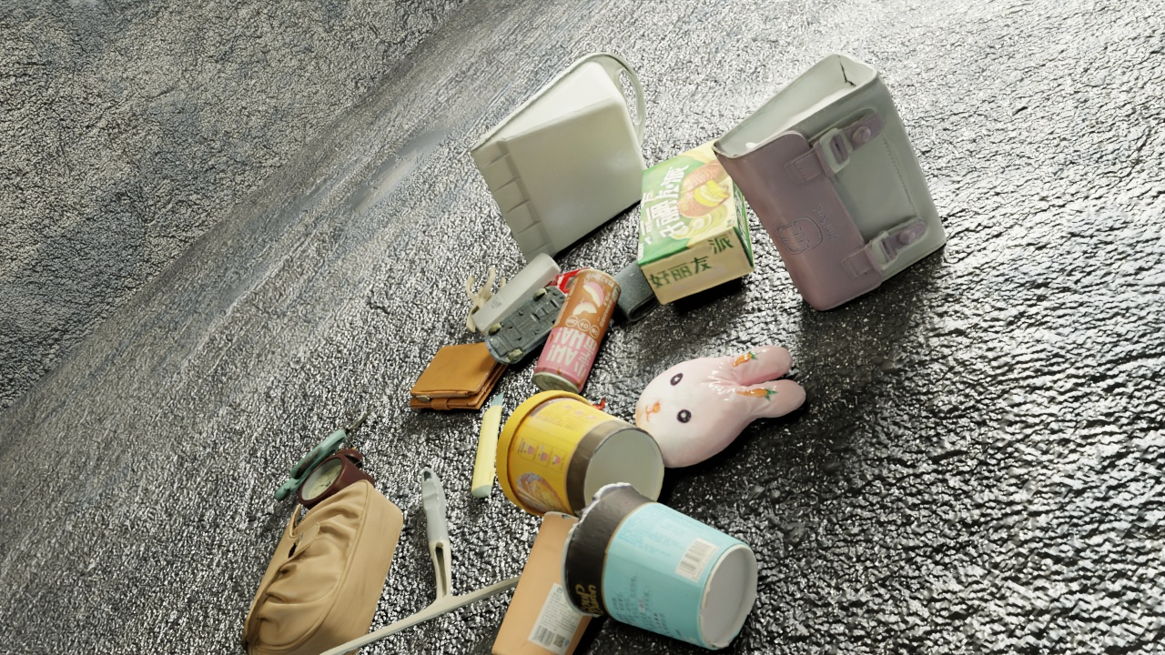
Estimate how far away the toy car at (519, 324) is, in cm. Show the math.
Edges: (490, 355), (565, 294)
True size: about 11.9 cm
Size in the image = sqrt((565 - 490)^2 + (355 - 294)^2) = 97 px
Focal length: about 840 px
Distance from the camera = focal length * true size / size in the image = 840 * 11.9 / 97 = 103.1 cm
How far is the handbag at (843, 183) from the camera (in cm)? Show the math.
Edges: (783, 88), (897, 274)
True size: about 19.9 cm
Size in the image = sqrt((897 - 783)^2 + (274 - 88)^2) = 218 px
Distance from the camera = focal length * true size / size in the image = 840 * 19.9 / 218 = 76.7 cm
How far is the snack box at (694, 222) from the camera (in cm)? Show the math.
Edges: (663, 161), (710, 288)
True size: about 15.9 cm
Size in the image = sqrt((710 - 663)^2 + (288 - 161)^2) = 135 px
Distance from the camera = focal length * true size / size in the image = 840 * 15.9 / 135 = 98.9 cm
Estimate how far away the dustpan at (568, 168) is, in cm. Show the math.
Edges: (494, 200), (645, 103)
True size: about 24.7 cm
Size in the image = sqrt((645 - 494)^2 + (200 - 103)^2) = 179 px
Distance from the camera = focal length * true size / size in the image = 840 * 24.7 / 179 = 115.9 cm
